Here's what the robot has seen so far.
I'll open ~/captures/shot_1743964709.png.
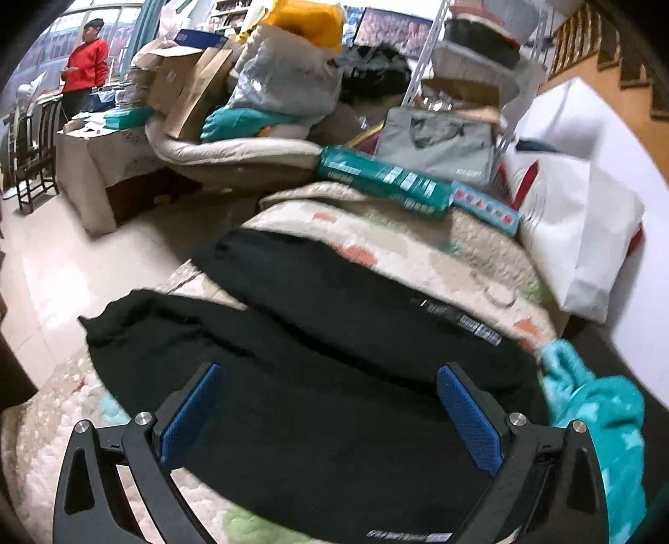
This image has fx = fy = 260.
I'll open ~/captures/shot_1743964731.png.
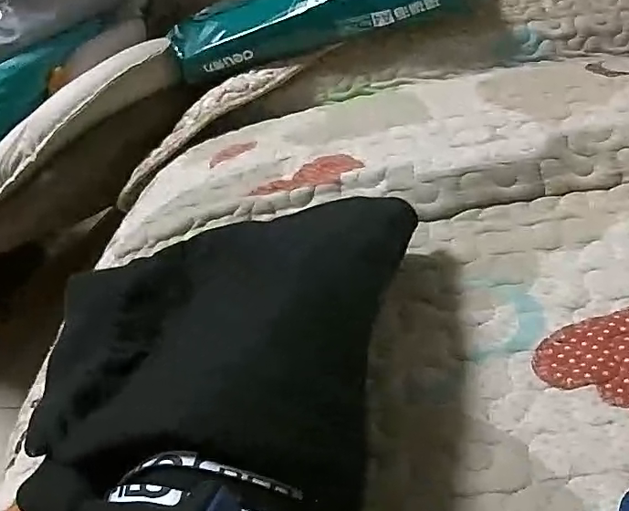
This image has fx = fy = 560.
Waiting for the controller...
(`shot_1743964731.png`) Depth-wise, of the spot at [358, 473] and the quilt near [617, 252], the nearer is the spot at [358, 473].
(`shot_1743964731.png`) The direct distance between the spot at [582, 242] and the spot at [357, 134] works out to 224 mm.
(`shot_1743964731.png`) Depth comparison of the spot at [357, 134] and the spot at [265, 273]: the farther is the spot at [357, 134].
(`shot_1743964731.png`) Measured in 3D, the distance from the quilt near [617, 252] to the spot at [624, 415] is 102 mm.
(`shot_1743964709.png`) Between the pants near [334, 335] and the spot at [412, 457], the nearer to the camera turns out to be the spot at [412, 457].
